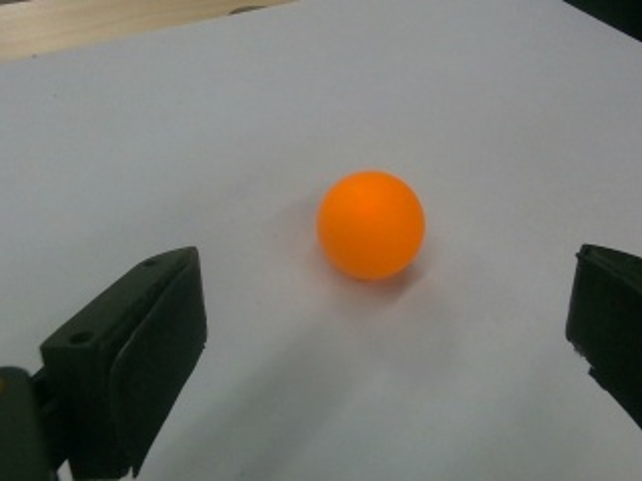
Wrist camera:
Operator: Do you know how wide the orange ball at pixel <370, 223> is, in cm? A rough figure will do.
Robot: approx. 4 cm
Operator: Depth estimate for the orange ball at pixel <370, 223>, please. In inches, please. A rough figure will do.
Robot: approx. 6 in
